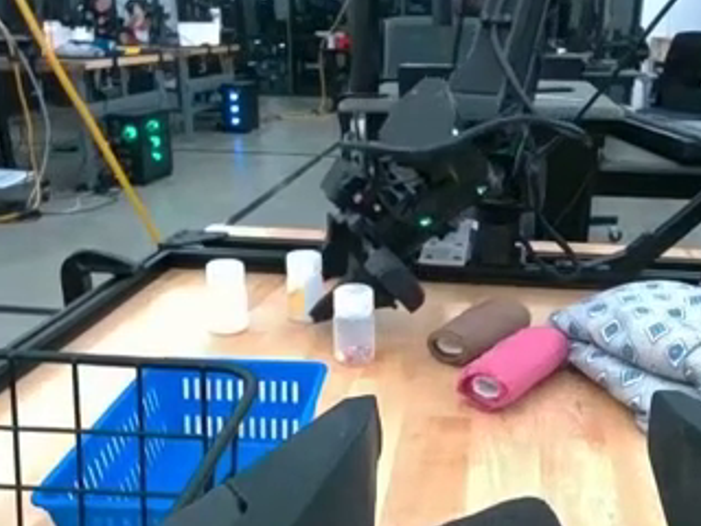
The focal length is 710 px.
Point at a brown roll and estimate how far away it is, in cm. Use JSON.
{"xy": [496, 316], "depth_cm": 60.4}
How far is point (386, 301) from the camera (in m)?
0.637
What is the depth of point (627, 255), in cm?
75.1
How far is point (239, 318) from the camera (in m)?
0.625
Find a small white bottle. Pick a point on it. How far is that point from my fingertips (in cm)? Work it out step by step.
Where the fingertips would meet: at (516, 417), depth ≈ 11.0 cm
Small white bottle: at (353, 303), depth ≈ 56.1 cm
Forward = object depth - fingertip depth = 56.1 - 11.0 = 45.1 cm
Right of the fingertips ≈ -8.7 cm
Down from the fingertips ≈ -1.1 cm
Distance = √(forward² + right² + down²) = √(45.1² + (-8.7)² + (-1.1)²) = 45.9 cm
